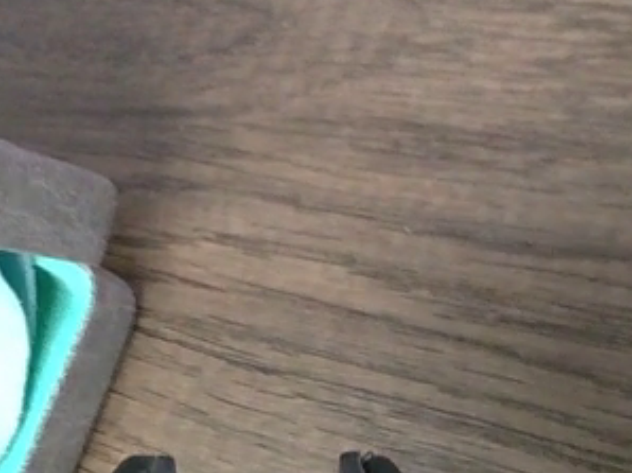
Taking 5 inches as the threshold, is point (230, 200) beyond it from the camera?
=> yes
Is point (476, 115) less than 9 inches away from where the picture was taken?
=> yes
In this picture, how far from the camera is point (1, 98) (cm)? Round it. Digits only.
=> 21
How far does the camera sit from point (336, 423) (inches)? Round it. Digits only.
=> 6
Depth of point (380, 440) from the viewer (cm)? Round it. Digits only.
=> 15
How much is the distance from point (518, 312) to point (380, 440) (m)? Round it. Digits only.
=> 0.03
